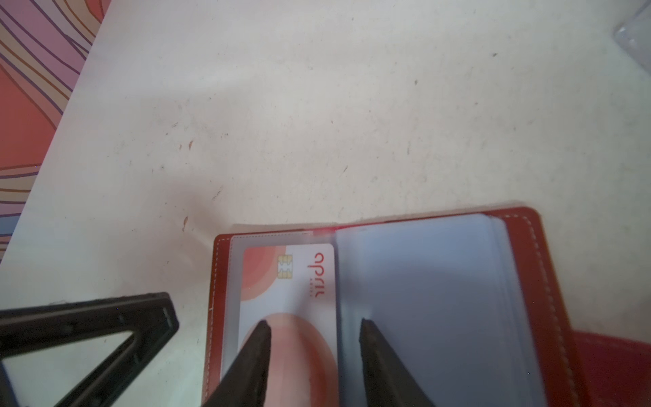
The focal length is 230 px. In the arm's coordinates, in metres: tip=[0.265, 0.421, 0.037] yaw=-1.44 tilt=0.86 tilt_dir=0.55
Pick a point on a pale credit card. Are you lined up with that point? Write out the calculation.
Pale credit card: at (288, 274)
Going straight down, the gripper lands at: (324, 325)
Error right in the picture ≈ -0.019 m
Error up in the picture ≈ 0.023 m
Picture right, in the arm's axes = (cos(yaw), sin(yaw)) = (cos(-1.44), sin(-1.44)) = (0.130, -0.991)
Picture up, in the arm's axes = (-sin(yaw), cos(yaw)) = (0.991, 0.130)
Move = error right × picture right + error up × picture up = -0.019 × (0.130, -0.991) + 0.023 × (0.991, 0.130) = (0.020, 0.022) m
Target = tip + move = (0.265, 0.421) + (0.020, 0.022) = (0.285, 0.443) m
Distance to move = √(0.020² + 0.022²) = 0.030 m
Lined up (within 0.02 m)? 0.030 ≥ 0.02, so no
